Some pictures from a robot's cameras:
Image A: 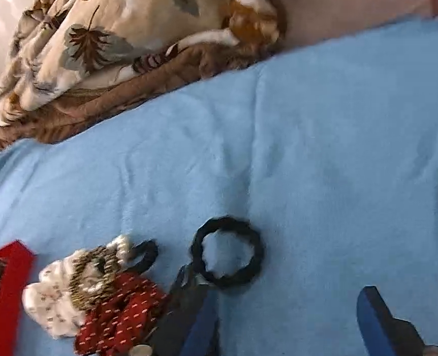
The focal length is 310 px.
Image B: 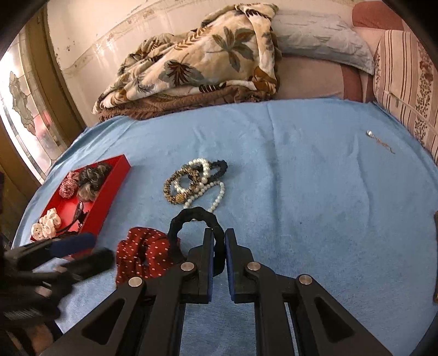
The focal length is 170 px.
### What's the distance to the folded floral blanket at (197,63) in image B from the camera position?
Somewhere near 38.7 cm.

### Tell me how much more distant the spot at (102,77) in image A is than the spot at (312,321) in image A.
33.5 cm.

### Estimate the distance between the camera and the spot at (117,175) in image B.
I'd say 29.0 cm.

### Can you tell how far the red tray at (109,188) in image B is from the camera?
It's 26.1 cm away.

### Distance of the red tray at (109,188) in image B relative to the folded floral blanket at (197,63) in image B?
They're about 41.1 cm apart.

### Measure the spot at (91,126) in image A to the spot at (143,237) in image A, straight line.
Around 37.4 cm, point to point.

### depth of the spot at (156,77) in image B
It's about 43.0 cm away.

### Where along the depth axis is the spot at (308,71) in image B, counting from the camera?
Somewhere near 37.6 cm.

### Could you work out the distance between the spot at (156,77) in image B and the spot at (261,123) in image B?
37.7 cm or so.

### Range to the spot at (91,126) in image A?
About 56.8 cm from the camera.

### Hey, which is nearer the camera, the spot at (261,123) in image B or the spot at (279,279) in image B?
The spot at (279,279) in image B, I think.

